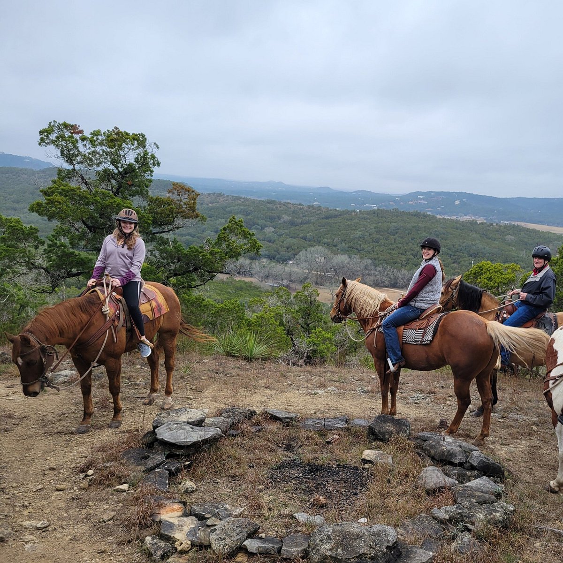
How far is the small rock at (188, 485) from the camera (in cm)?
395.9
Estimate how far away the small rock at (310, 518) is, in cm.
338.1
